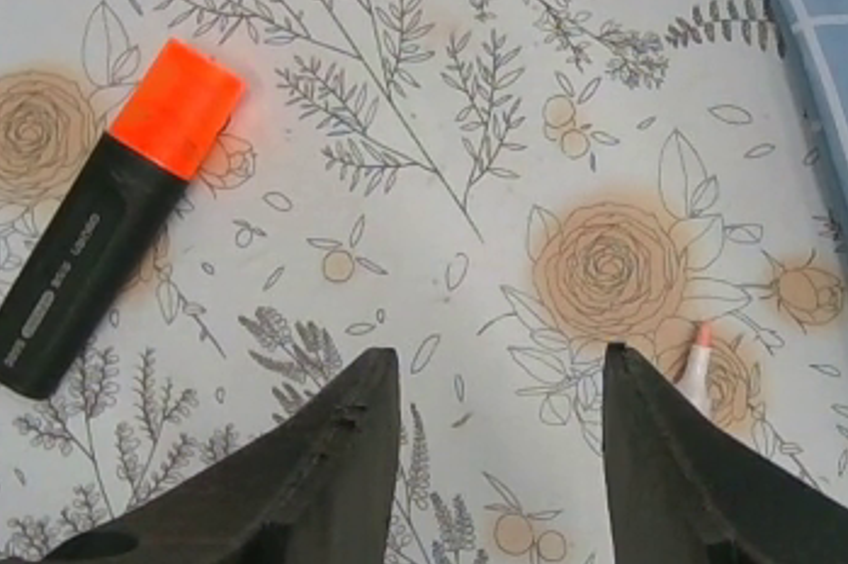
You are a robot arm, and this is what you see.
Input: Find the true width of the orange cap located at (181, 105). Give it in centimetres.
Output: 2.5
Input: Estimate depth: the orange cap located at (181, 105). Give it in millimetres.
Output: 262
